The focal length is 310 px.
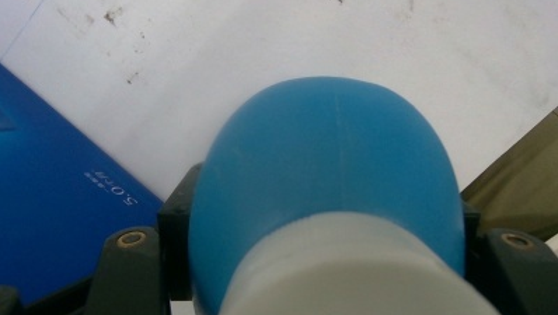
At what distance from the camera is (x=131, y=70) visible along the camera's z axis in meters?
0.211

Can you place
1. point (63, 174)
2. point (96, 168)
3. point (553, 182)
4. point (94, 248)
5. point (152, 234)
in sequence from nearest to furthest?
point (152, 234)
point (94, 248)
point (63, 174)
point (96, 168)
point (553, 182)

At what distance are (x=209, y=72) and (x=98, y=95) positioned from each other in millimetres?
81

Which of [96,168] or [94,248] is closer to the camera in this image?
[94,248]

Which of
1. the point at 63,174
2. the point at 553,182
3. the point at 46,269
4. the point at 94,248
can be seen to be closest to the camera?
the point at 46,269

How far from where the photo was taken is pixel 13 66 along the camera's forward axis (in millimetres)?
210

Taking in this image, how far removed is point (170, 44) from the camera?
0.684ft

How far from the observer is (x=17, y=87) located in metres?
0.203

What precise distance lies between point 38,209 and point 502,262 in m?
0.181

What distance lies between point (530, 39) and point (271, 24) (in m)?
0.176

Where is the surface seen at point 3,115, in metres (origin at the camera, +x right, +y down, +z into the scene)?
(-0.158, -0.024, 0.171)

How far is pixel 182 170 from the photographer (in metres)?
0.223

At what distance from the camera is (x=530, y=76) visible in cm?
21.2

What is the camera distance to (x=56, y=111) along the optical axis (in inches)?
8.44

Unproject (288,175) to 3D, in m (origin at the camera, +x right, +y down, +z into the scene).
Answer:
(0.002, 0.005, 0.077)

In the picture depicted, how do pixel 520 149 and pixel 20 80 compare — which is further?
pixel 520 149

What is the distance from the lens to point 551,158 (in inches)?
12.22

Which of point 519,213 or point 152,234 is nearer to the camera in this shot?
point 152,234

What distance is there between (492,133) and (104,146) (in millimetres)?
280

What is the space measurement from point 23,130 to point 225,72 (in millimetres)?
126

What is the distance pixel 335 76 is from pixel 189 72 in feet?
0.333

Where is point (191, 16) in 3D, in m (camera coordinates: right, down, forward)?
(-0.059, -0.096, 0.205)

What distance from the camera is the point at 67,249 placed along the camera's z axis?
135 mm
